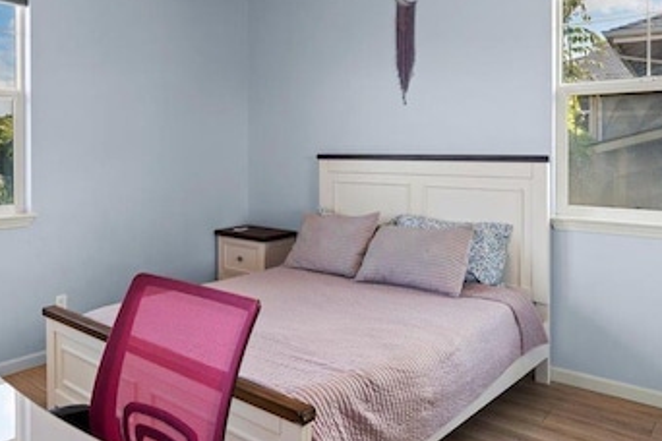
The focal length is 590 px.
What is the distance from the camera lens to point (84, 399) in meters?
2.51

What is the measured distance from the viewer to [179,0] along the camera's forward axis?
4.12 metres

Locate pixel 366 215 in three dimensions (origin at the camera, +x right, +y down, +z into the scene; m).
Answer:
(0.22, -0.05, 3.86)

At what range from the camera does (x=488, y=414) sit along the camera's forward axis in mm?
3162

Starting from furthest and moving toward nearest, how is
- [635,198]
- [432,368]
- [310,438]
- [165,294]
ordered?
[635,198], [432,368], [310,438], [165,294]

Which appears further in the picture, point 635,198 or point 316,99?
point 316,99

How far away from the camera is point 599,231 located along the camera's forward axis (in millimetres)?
3364

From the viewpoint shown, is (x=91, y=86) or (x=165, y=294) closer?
(x=165, y=294)

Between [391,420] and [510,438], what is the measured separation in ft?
3.16

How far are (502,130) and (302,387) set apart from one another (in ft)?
7.28

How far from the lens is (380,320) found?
2795 millimetres

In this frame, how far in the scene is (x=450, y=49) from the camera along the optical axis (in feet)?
12.2

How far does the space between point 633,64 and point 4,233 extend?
3638 mm

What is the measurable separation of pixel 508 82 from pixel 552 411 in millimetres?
1797

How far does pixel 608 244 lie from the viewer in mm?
3349

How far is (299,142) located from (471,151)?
139cm

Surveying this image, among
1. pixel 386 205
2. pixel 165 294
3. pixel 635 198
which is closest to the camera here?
pixel 165 294

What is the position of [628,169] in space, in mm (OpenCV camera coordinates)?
(1578, -296, 3344)

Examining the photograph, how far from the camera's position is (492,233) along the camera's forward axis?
3508mm

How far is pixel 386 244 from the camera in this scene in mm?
3502

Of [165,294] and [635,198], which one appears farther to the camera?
[635,198]

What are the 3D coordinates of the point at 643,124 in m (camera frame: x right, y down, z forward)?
(1.64, -0.53, 3.28)

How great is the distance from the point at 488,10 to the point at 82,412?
3132mm
